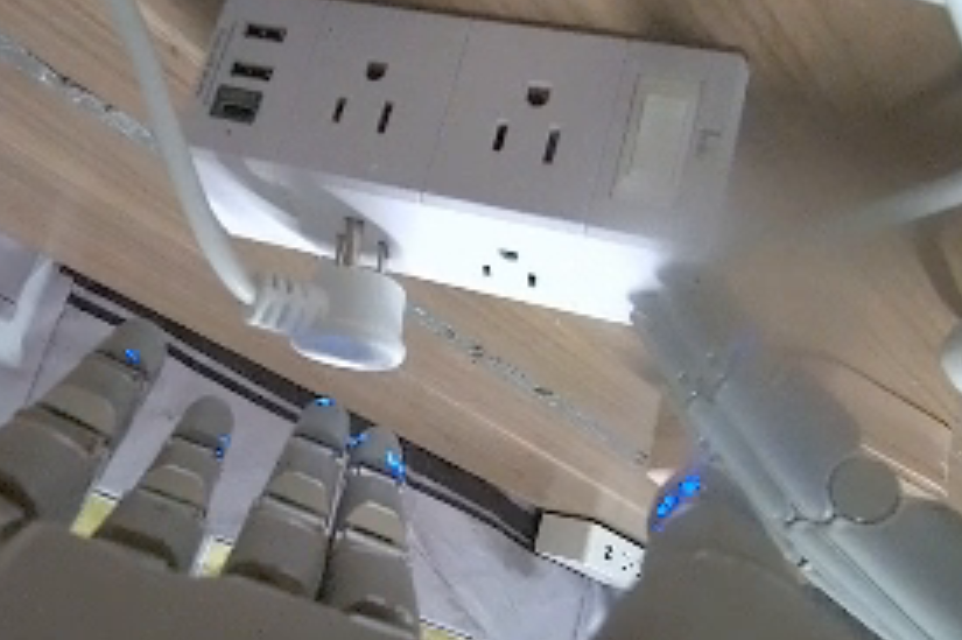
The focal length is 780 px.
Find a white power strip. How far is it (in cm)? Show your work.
Pixel: (522, 148)
Edge pixels: (187, 117), (723, 194)
Apparent size = √((723 − 187)² + (194 − 117)²) = 542 px
Actual size ≈ 13.9 cm
Distance from the camera = focal length × actual size / apparent size = 780 × 13.9 / 542 = 20.0 cm
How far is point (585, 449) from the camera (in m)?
0.579
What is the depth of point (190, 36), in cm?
25.4
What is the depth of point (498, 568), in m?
0.848
